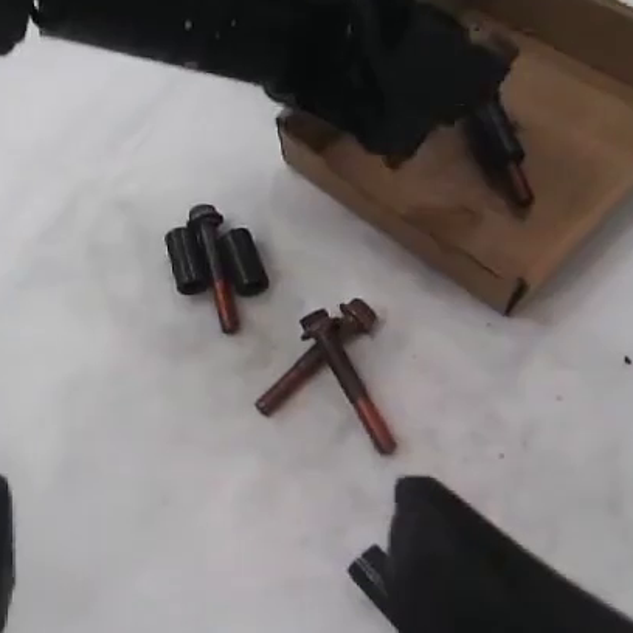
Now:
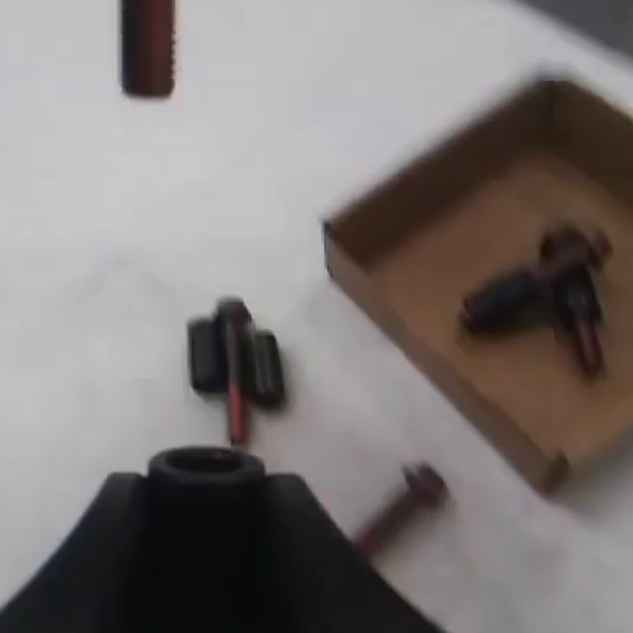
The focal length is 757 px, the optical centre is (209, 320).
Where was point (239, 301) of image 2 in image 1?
[209, 206]
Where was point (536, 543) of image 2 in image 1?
[508, 361]
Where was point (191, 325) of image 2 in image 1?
[169, 236]
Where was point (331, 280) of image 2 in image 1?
[288, 166]
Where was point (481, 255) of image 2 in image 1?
hidden
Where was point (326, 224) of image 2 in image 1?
[278, 118]
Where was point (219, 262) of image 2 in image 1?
[180, 170]
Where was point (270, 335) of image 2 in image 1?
[244, 230]
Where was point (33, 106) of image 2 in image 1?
out of view
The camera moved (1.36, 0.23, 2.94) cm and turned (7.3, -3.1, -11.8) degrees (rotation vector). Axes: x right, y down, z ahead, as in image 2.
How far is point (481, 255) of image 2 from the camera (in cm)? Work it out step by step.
Match in image 1: hidden, so can't triangulate
Estimated depth ≈ 40.2 cm
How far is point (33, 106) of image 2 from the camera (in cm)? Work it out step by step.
Match in image 1: out of view, so can't triangulate
Estimated depth ≈ 52.1 cm
